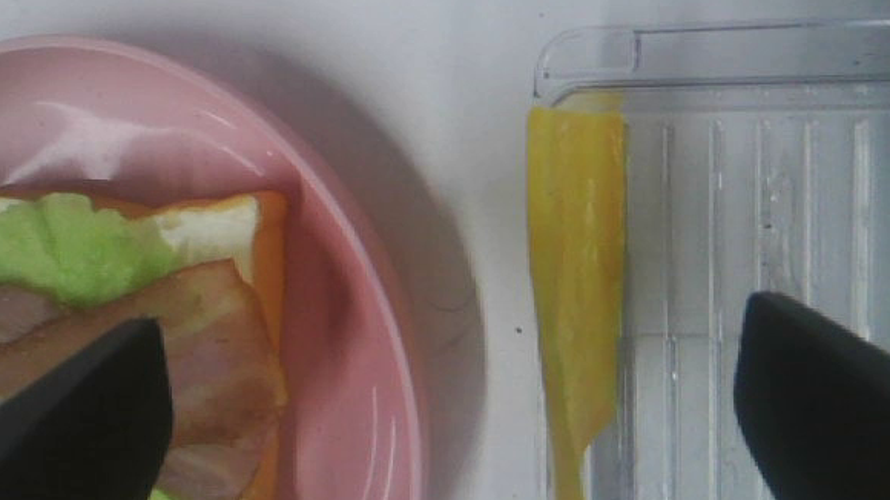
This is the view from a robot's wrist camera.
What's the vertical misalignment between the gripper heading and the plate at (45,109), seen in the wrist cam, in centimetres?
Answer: 0.7 cm up
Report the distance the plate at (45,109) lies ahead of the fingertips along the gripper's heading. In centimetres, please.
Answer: 11.3 cm
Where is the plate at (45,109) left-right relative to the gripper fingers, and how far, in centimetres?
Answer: 11.1 cm left
